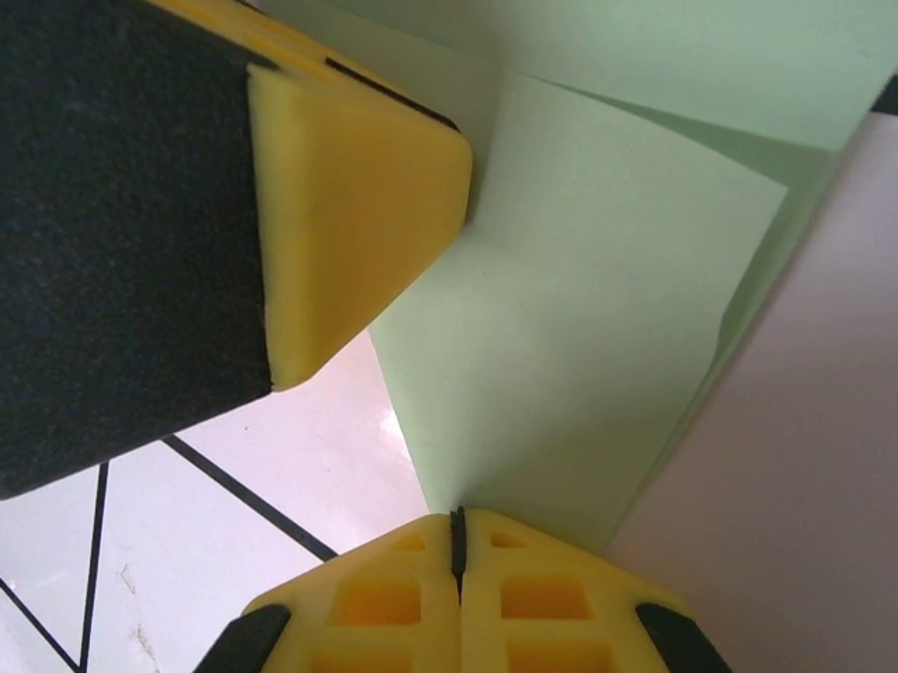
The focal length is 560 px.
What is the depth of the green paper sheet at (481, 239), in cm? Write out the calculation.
True size ≈ 6.2 cm
Endpoints: (410, 447), (536, 80)
Size in the image = sqrt((536 - 410)^2 + (447 - 80)^2) = 388 px
Depth = focal length * true size / size in the image = 560 * 6.2 / 388 = 8.9 cm
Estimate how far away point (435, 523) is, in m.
0.085
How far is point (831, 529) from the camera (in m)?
0.069
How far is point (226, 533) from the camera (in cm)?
12.7
